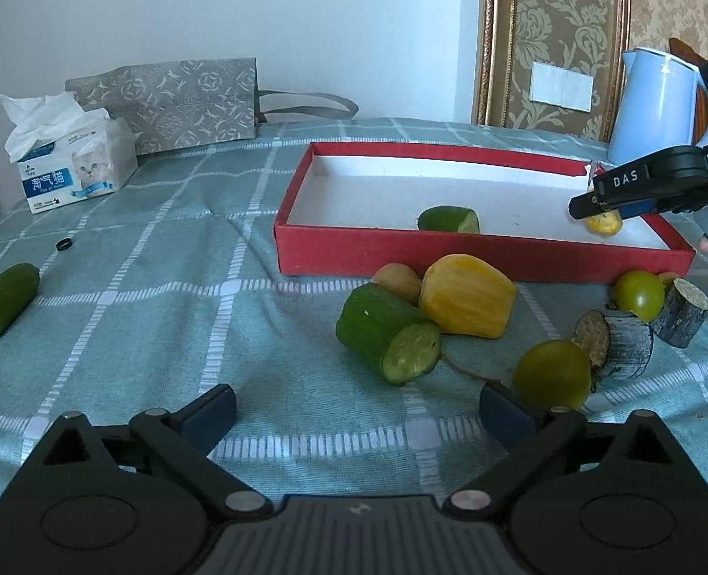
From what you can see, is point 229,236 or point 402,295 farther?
point 229,236

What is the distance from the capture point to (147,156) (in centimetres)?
46.1

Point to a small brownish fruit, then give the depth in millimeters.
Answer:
(398, 281), 193 millimeters

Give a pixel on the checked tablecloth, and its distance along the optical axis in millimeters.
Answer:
[182,272], 235 millimeters

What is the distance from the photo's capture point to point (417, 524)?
0.053 meters

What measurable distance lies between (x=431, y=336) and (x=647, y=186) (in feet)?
0.554

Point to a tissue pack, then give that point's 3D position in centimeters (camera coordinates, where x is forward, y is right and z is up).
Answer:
(71, 160), at (32.4, -31.2, 14.2)

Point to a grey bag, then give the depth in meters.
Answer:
(173,101), 0.439 meters

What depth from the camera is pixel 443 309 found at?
0.611 ft

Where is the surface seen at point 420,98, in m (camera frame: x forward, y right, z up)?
(0.766, 0.143, 0.417)

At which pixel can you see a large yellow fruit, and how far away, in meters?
(465, 296), 0.184 meters

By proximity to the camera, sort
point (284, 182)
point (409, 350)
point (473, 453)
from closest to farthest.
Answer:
point (473, 453) < point (409, 350) < point (284, 182)

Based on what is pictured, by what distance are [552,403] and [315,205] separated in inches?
9.50

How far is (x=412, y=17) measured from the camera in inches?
25.90

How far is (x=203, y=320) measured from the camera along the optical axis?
0.200 meters

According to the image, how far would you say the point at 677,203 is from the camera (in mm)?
181

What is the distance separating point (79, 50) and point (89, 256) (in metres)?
0.720

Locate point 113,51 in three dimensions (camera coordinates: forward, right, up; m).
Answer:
(0.597, -0.525, 0.517)

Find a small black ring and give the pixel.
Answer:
(62,244)

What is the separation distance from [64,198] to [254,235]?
0.282 m

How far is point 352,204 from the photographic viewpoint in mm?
319

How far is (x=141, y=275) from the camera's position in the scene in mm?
234

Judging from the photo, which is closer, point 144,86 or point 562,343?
point 562,343
